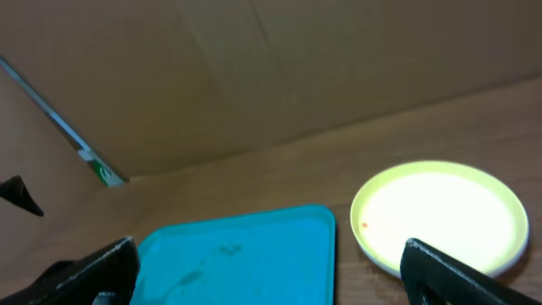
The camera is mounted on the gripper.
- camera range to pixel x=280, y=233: 447 millimeters
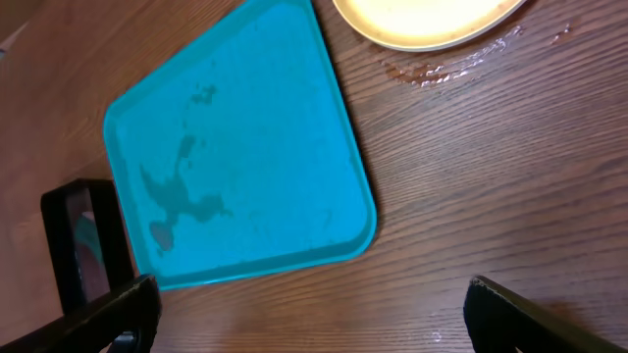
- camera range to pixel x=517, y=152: 255 millimeters
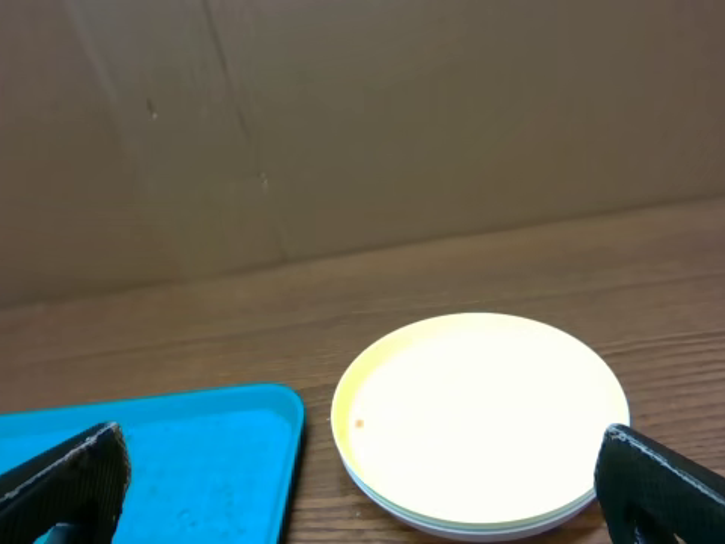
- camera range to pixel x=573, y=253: 510 millimeters
